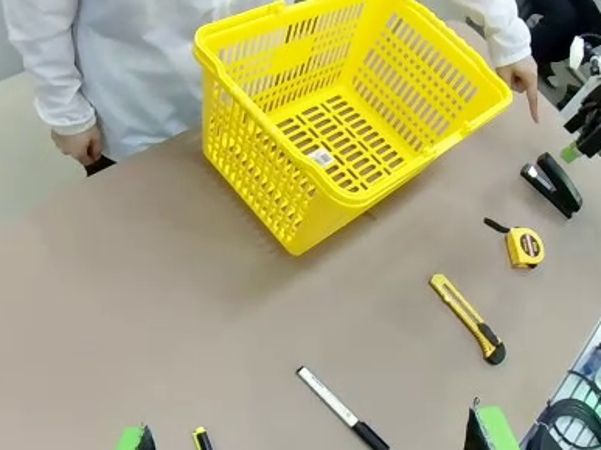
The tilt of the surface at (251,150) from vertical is 8 deg.
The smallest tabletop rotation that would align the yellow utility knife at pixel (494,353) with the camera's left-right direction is 52 deg.
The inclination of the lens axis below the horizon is 53 deg.
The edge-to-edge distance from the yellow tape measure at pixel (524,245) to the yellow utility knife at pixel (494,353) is 12 centimetres.
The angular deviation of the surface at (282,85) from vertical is 8 deg.
